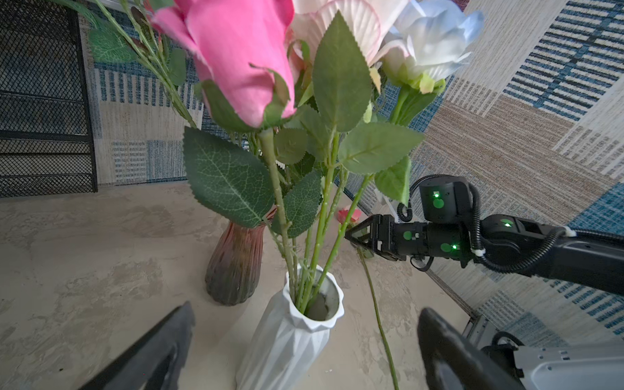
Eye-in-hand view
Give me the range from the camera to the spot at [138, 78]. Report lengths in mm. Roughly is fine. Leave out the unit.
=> 486
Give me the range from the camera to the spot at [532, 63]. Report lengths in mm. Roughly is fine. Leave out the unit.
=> 559
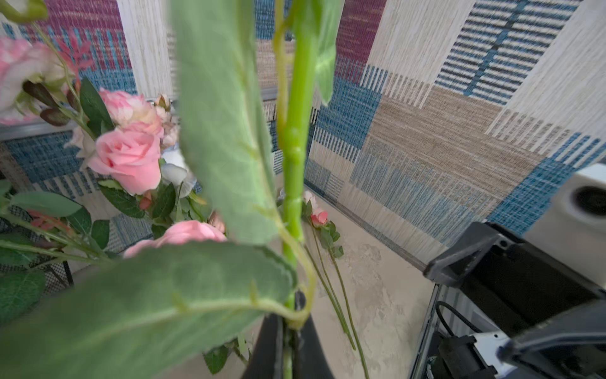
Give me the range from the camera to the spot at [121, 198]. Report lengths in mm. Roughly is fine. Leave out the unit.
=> 216
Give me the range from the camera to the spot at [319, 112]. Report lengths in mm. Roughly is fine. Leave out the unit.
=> 847
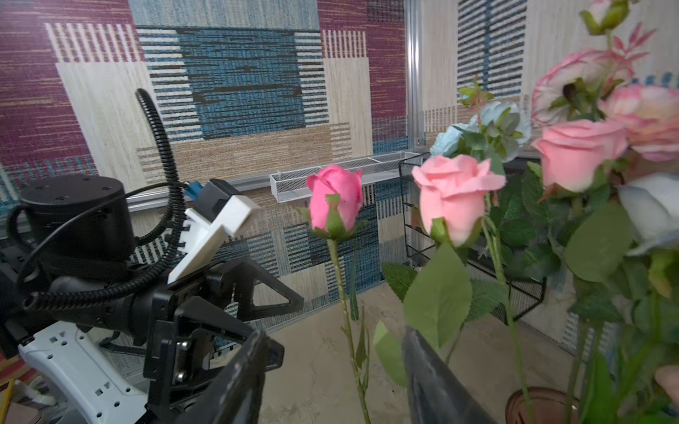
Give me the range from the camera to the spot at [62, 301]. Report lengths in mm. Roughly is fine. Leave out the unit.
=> 174
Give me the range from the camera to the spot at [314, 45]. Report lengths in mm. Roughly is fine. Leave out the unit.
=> 615
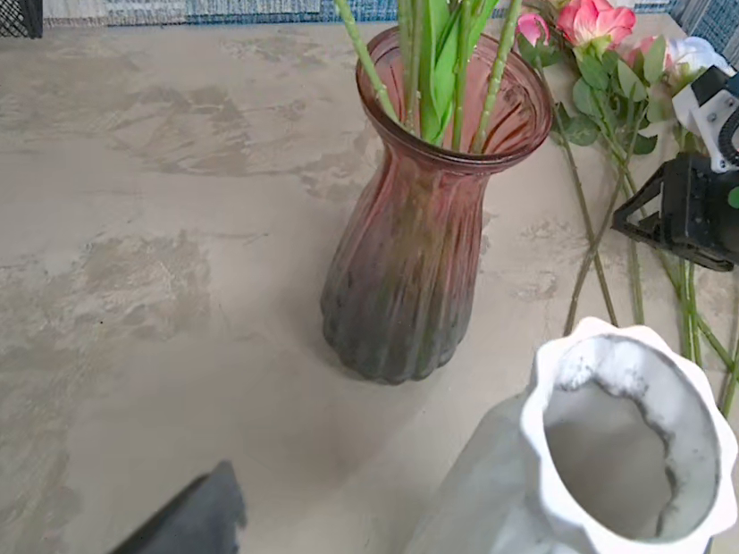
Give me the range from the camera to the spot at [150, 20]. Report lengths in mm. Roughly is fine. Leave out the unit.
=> 631
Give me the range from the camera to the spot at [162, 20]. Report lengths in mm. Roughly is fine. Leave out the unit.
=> 631
